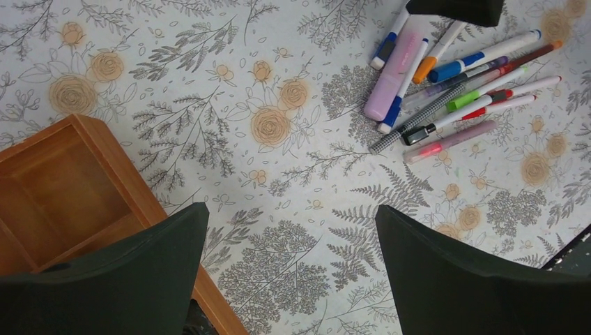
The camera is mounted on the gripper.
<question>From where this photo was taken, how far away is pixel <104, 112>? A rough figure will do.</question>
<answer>28 centimeters.</answer>
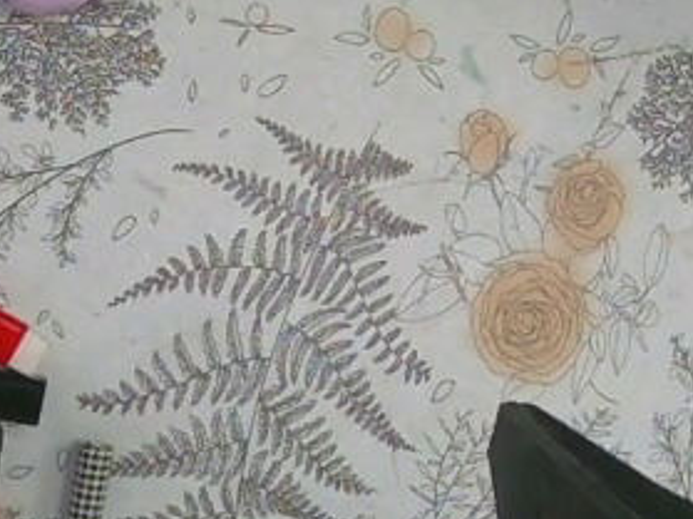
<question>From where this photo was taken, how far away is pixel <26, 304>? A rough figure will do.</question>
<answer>29 centimeters.</answer>
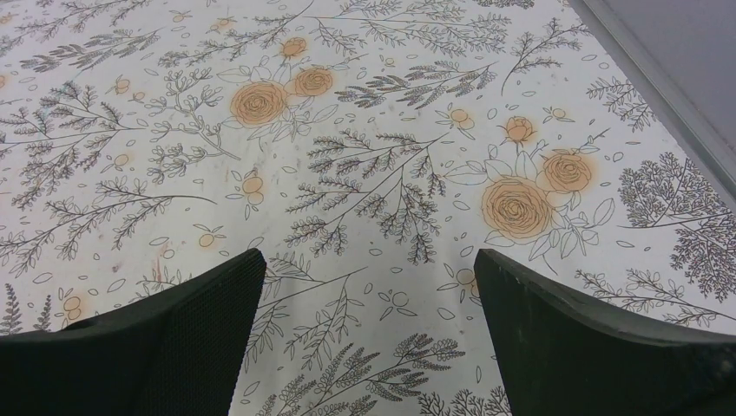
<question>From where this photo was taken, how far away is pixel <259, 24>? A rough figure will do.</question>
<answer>29 centimeters.</answer>
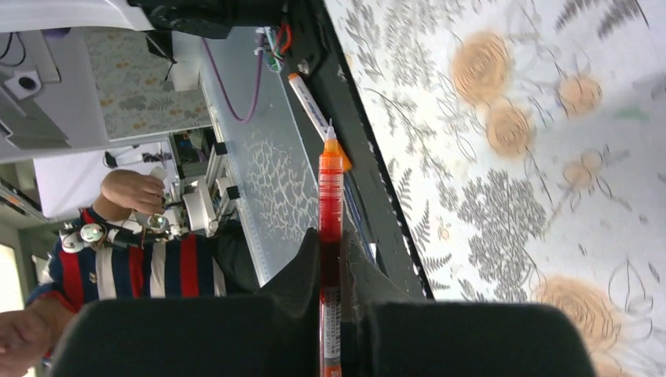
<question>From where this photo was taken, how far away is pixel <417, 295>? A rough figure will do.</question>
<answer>30 centimeters.</answer>
